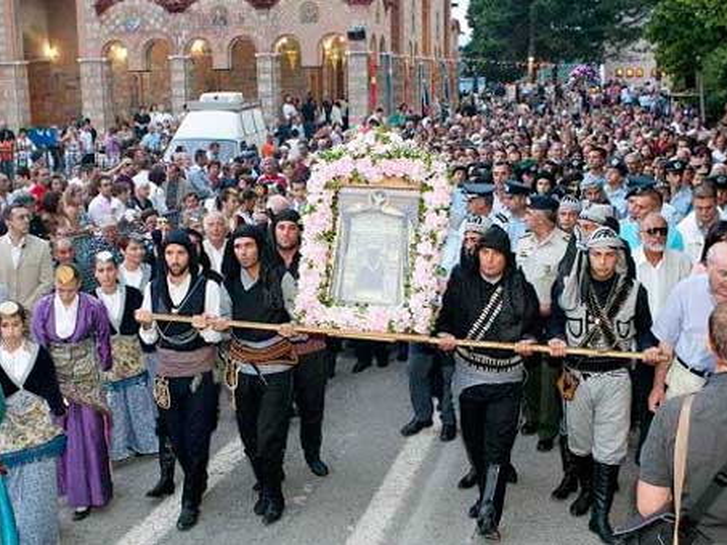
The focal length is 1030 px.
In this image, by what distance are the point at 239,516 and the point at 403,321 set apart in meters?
1.89

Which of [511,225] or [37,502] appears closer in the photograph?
[37,502]

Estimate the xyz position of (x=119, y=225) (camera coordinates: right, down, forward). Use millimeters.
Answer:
(-2869, -558, 12253)

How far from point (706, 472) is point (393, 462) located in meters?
4.75

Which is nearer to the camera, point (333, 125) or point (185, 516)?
point (185, 516)

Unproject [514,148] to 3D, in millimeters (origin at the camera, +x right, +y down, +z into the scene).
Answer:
(2613, -2156, 17688)

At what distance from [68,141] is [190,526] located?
26.3m

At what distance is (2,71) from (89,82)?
3.31 m

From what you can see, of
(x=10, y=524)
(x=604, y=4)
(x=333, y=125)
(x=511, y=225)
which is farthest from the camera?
(x=604, y=4)

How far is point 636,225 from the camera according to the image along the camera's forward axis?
968cm

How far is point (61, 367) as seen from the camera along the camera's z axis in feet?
24.7

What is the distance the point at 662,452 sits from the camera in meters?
3.93

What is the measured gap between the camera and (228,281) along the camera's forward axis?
742cm

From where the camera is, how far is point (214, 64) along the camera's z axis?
3933 centimetres

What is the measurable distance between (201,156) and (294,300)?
12.6 meters

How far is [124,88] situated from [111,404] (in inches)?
1502

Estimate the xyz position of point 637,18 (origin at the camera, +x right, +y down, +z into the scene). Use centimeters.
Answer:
(1958, -1816, 7242)

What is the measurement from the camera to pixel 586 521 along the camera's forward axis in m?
7.08

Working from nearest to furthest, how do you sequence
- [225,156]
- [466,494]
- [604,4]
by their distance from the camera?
[466,494]
[225,156]
[604,4]

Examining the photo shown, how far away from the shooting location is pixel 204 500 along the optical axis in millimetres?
7737

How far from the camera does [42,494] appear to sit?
22.2 ft

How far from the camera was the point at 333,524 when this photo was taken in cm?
722

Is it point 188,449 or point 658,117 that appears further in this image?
point 658,117
